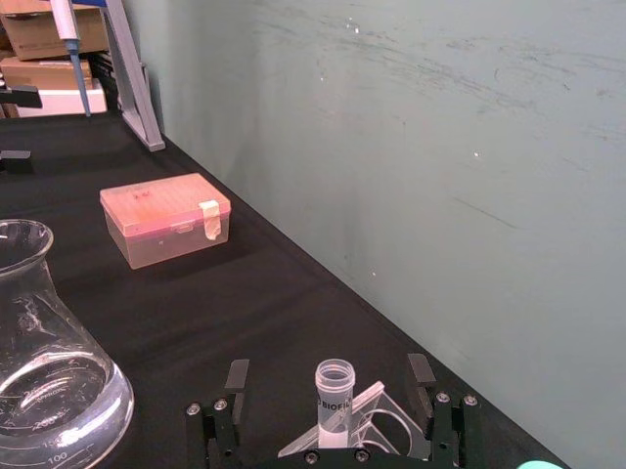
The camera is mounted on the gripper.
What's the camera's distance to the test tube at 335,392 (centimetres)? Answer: 17.2 cm
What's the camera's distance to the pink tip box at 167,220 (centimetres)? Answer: 38.4 cm
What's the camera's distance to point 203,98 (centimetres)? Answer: 124.6 cm
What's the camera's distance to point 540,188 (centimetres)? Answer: 56.1 cm
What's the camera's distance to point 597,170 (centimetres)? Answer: 50.2 cm
